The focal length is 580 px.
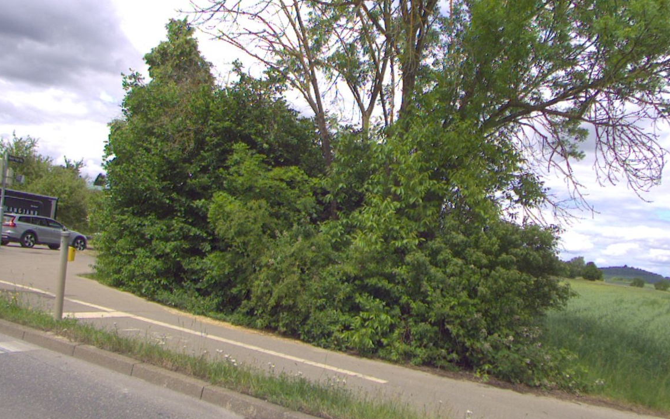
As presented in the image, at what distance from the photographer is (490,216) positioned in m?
10.8

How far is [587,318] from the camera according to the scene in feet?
80.0

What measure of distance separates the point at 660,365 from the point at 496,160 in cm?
785

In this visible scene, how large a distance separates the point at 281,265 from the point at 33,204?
116ft

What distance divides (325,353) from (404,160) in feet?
12.4

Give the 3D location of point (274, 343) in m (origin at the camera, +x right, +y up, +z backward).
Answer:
(-1.12, -2.37, -10.41)

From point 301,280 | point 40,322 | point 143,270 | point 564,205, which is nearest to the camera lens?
point 40,322

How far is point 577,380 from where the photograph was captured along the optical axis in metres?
10.1

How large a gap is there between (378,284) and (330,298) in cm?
103

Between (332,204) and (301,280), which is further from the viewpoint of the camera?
(332,204)

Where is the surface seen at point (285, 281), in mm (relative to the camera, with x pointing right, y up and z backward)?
(-932, -1316, -10882)

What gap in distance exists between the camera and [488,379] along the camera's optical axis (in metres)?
9.46

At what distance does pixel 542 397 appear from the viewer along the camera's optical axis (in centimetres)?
925

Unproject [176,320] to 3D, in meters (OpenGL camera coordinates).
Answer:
(-3.12, -2.10, -11.16)

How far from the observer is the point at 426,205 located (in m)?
12.3

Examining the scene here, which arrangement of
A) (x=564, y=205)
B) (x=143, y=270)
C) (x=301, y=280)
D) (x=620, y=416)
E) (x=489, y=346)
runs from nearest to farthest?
(x=620, y=416), (x=489, y=346), (x=301, y=280), (x=143, y=270), (x=564, y=205)

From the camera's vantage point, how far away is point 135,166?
51.8 feet

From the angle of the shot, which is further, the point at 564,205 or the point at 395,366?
the point at 564,205

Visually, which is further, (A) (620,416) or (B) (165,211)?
(B) (165,211)

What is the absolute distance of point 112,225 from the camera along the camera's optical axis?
613 inches

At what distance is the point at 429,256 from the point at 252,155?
5479 mm

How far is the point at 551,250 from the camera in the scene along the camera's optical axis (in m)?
10.9

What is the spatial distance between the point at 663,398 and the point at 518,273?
321cm
